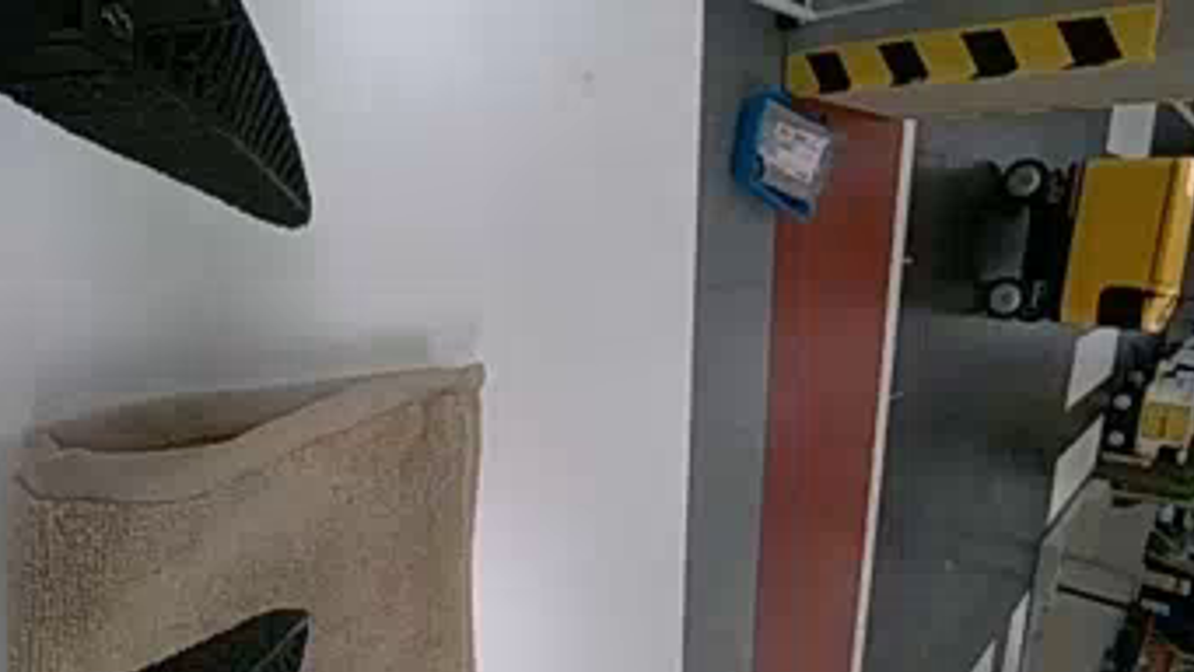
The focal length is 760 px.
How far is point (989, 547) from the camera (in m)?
4.55
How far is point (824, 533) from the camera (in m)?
2.67
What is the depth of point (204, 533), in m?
0.24
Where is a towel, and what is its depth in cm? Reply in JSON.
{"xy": [376, 579], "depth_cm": 30.1}
